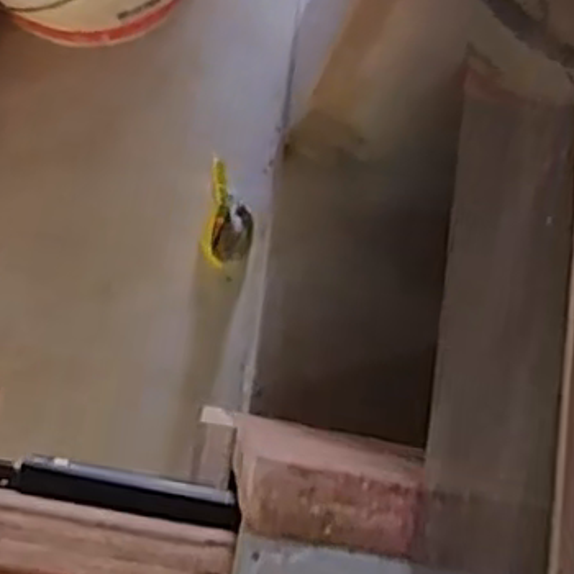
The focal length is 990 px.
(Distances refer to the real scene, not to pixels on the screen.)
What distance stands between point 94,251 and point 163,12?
0.254 metres

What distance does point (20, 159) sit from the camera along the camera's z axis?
99.3 centimetres

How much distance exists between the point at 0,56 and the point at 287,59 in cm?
29.7

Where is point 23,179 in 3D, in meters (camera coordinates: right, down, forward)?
(-0.272, -0.110, 0.994)

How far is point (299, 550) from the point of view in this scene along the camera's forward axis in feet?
0.843

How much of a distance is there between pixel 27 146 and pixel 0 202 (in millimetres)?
64

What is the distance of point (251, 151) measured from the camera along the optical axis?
3.245 ft

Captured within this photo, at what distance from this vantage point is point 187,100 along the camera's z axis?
0.989m

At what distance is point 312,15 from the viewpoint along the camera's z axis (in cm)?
101.0

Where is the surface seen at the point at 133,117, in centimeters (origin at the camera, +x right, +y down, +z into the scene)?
(-15.8, -17.4, 99.5)

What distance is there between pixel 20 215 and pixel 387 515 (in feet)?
2.644

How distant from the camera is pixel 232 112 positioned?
98.9cm

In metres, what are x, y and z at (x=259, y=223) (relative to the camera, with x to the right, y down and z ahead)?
(-0.028, -0.063, 0.988)

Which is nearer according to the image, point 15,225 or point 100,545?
point 100,545

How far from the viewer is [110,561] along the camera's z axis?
0.302m

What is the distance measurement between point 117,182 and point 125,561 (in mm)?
731

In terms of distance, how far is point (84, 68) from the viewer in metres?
0.990

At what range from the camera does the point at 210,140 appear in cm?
99.1

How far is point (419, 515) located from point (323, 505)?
24 millimetres

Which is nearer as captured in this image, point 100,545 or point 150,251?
point 100,545
